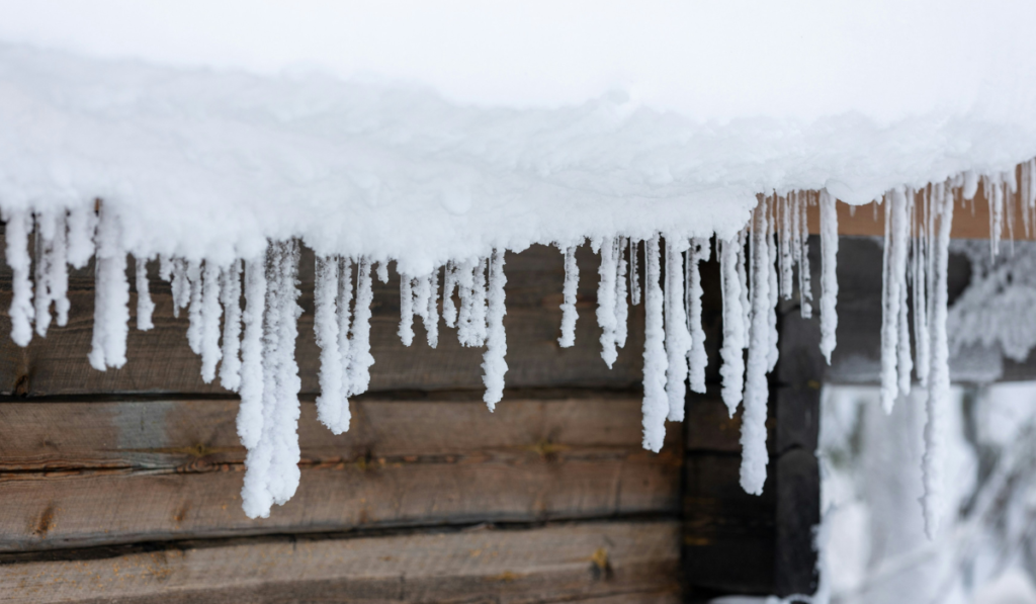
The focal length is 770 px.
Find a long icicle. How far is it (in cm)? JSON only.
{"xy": [937, 370], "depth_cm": 109.8}
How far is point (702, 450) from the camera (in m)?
1.49
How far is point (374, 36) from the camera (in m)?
0.72
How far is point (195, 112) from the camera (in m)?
0.68
